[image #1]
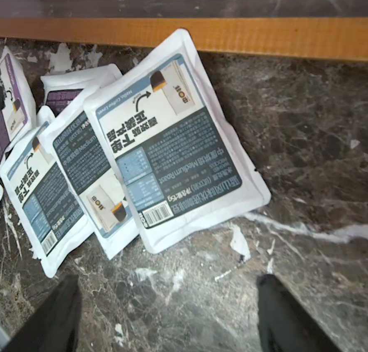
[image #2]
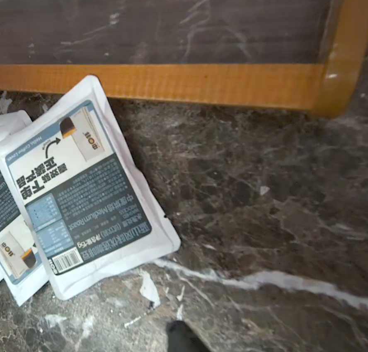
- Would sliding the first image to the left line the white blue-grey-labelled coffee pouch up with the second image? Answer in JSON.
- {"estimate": "yes"}
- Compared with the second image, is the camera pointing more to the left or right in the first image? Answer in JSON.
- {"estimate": "left"}
